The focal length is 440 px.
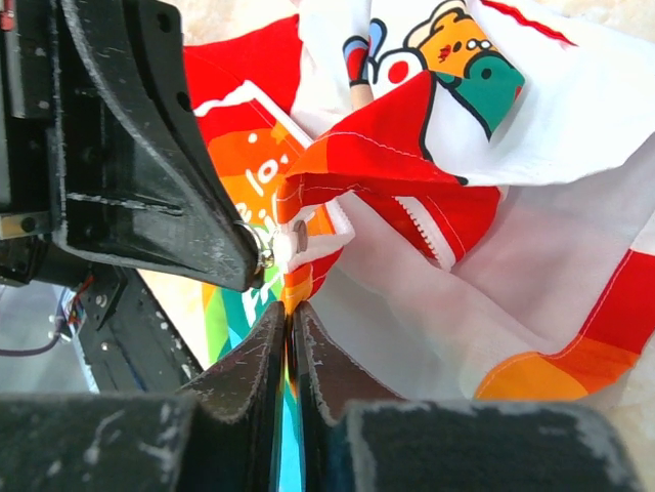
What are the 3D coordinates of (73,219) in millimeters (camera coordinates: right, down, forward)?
(-99, -10, 166)

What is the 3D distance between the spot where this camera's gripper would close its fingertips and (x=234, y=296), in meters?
0.17

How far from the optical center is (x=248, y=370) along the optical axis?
0.286ft

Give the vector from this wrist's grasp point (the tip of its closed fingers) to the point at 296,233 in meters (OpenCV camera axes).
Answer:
(0.002, -0.026, -0.007)

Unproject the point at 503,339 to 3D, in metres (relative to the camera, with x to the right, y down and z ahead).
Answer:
(0.084, 0.045, 0.216)

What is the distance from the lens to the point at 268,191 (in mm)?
325

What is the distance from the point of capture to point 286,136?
331mm

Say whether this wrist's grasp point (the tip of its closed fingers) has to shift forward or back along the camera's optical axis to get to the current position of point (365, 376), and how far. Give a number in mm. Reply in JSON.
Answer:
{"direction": "back", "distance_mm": 62}

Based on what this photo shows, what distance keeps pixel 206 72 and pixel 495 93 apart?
0.30m

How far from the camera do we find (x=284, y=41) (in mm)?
361

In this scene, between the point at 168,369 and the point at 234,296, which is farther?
the point at 168,369

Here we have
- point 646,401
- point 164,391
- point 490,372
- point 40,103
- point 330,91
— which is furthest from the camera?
point 164,391

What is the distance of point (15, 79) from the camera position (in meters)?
0.15

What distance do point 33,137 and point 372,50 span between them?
0.19 m

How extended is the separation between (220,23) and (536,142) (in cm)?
41.1

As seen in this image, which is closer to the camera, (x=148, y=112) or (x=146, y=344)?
(x=148, y=112)

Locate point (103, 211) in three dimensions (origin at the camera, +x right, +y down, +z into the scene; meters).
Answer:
(-0.091, -0.014, 0.174)

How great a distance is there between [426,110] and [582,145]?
7.2 centimetres

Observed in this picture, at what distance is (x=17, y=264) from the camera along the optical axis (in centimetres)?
44.9

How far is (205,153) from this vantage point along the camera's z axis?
0.17 metres

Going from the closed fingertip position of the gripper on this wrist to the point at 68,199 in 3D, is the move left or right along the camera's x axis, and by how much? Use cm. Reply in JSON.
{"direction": "left", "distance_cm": 8.6}

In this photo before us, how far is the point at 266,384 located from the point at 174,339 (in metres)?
0.34

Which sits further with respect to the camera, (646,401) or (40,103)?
(646,401)

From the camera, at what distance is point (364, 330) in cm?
26.7

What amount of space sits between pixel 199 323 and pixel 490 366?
0.25m

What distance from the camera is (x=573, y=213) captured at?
213 millimetres

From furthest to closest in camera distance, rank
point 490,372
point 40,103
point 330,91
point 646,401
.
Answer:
1. point 330,91
2. point 490,372
3. point 646,401
4. point 40,103
